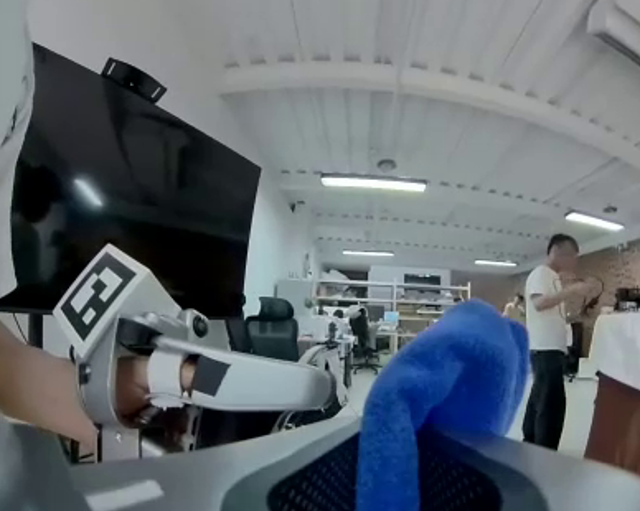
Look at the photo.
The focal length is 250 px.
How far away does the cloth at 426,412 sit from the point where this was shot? 7.1 centimetres
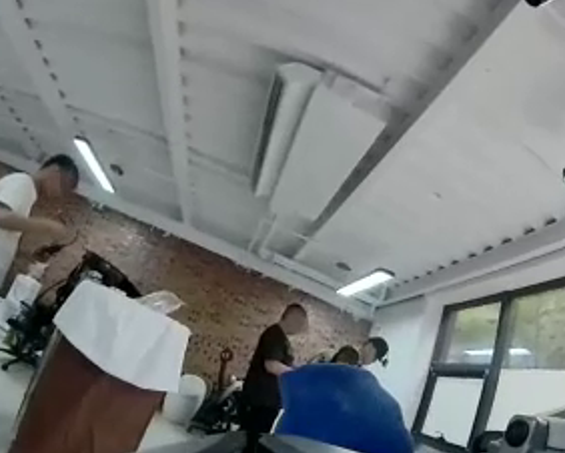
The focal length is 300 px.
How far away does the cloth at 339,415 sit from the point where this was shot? 12.8 centimetres
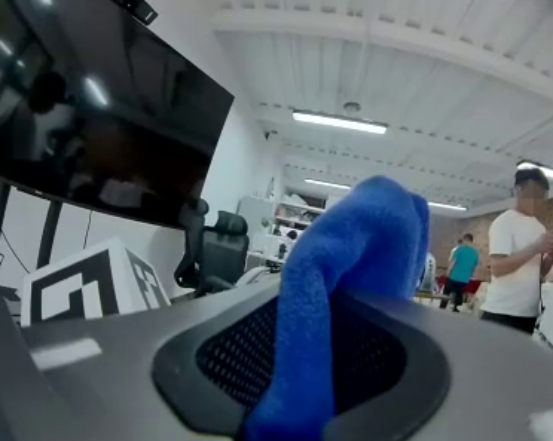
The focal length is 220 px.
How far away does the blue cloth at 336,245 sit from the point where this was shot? 8.6 centimetres
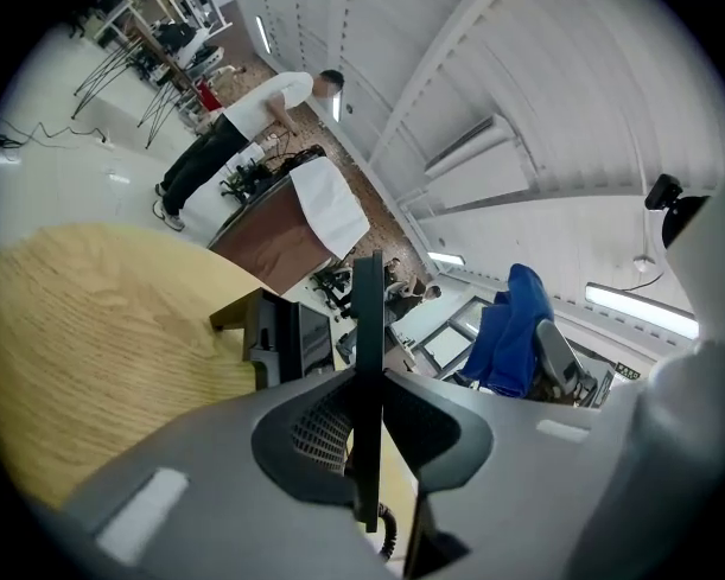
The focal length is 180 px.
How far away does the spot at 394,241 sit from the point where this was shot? 437.3 centimetres
